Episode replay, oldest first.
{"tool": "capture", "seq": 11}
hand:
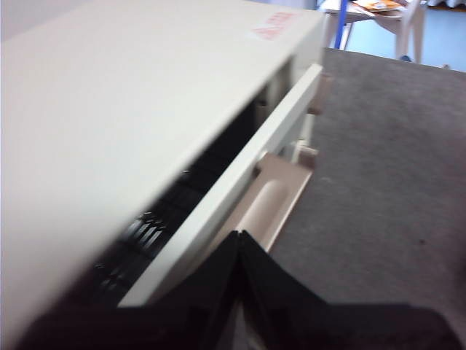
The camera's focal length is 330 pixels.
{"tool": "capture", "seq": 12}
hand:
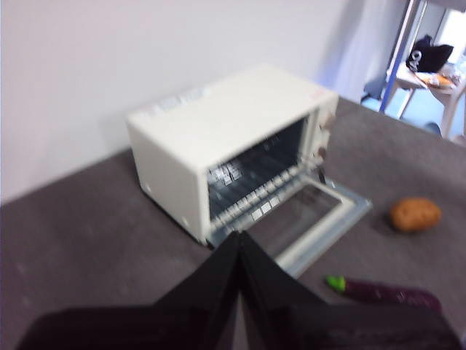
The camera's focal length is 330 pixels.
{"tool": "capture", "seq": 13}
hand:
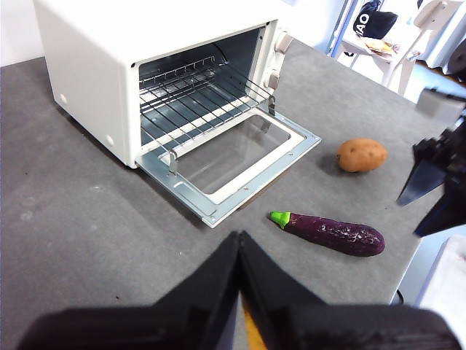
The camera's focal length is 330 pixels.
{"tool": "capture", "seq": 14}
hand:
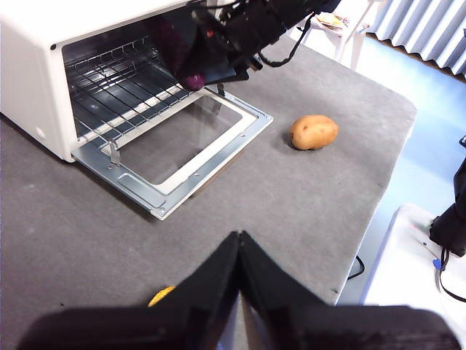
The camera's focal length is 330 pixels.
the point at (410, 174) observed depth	189.4 centimetres
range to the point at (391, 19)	291.6 centimetres
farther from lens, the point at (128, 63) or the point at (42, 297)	The point at (128, 63)
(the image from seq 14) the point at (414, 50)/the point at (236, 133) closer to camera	The point at (236, 133)
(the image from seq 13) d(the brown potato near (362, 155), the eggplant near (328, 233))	18.8 centimetres
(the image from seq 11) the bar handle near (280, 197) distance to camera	15.0 centimetres
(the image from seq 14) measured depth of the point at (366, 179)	59.8 centimetres
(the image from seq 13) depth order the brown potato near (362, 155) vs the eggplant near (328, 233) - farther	The brown potato
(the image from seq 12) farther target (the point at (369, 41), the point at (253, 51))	The point at (369, 41)
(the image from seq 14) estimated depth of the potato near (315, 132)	58.2 centimetres
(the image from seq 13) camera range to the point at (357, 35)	193.9 centimetres
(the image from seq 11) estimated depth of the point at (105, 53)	22.5 centimetres
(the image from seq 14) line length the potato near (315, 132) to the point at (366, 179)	12.8 centimetres
